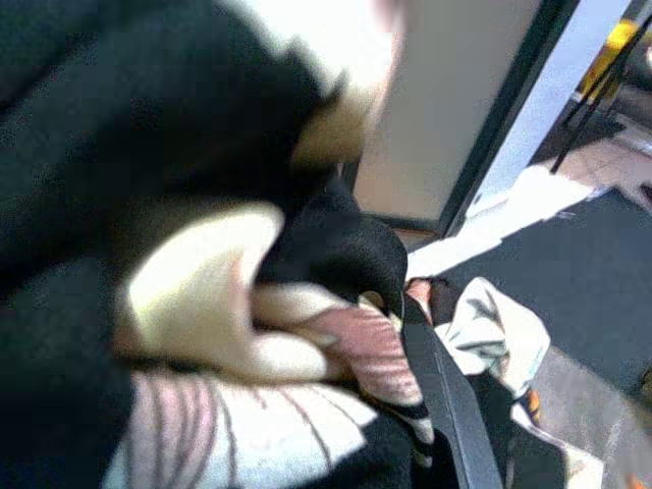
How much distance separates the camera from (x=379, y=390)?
2.43 inches

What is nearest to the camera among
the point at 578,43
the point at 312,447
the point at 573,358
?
the point at 312,447

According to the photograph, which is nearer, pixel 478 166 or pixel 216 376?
pixel 216 376

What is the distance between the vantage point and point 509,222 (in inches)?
45.28

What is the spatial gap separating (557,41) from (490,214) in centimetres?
42.6

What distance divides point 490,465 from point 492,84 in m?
0.888

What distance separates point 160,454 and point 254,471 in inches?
0.55

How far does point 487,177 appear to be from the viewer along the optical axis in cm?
96.7

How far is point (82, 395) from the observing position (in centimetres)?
6.1

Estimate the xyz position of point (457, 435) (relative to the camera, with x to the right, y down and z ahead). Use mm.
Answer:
(22, 32, 67)

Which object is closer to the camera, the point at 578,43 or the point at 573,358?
the point at 578,43

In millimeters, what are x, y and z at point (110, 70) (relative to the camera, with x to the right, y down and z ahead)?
(-33, -26, 63)

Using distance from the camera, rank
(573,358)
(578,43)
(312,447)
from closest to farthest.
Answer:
(312,447)
(578,43)
(573,358)

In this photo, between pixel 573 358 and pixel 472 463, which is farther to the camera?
pixel 573 358

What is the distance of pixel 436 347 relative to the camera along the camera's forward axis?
8.1 centimetres

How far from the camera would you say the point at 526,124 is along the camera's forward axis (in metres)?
0.890

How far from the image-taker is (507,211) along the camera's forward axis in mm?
1110

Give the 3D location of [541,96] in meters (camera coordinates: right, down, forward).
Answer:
(0.447, -0.301, 0.854)

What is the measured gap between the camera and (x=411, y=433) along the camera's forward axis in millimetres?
62

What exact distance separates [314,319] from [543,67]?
0.924 m

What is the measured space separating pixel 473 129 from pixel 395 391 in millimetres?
919

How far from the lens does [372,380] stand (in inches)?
2.43

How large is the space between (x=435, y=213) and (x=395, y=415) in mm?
1003
